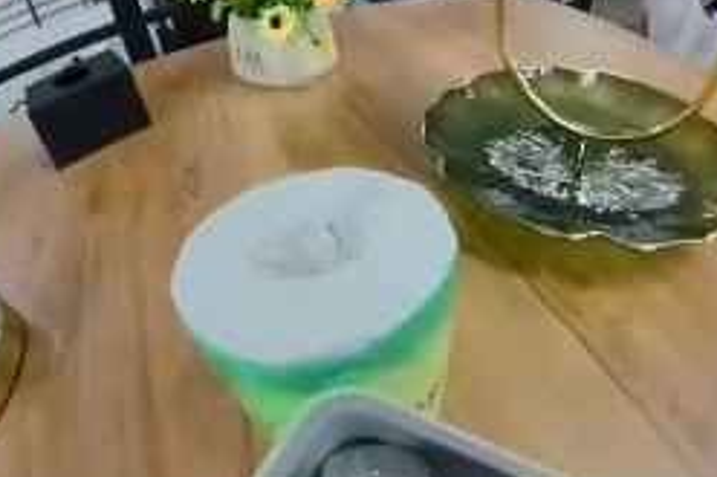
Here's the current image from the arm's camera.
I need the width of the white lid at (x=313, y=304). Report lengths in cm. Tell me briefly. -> The white lid at (x=313, y=304) has a width of 9.3 cm.
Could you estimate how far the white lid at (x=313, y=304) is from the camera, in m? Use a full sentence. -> In this image, the depth of the white lid at (x=313, y=304) is roughly 0.127 m.
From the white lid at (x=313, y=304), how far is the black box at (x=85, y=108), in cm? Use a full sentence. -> The real-world distance between the white lid at (x=313, y=304) and the black box at (x=85, y=108) is approximately 42.3 cm.
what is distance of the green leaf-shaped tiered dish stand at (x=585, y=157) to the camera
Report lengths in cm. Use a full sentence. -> The camera sees the green leaf-shaped tiered dish stand at (x=585, y=157) at a depth of 31.9 cm.
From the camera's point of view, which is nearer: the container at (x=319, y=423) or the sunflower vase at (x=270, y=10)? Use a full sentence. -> When the container at (x=319, y=423) and the sunflower vase at (x=270, y=10) are compared by distance to the camera, the closer is the container.
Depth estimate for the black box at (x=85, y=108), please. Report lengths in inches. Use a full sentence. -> The distance from the camera to the black box at (x=85, y=108) is 14.9 in.
